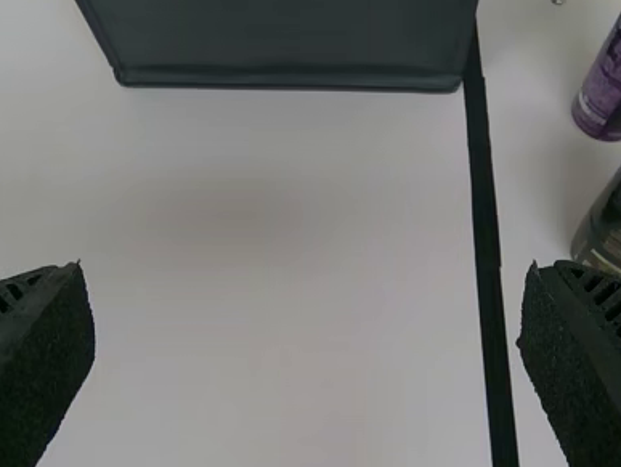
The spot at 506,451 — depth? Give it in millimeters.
404

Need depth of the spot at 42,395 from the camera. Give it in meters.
0.097

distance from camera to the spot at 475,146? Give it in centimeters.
50.7

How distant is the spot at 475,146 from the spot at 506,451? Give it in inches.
9.4

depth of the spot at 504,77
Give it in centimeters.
53.6

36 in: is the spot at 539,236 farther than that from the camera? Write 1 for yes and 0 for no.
0

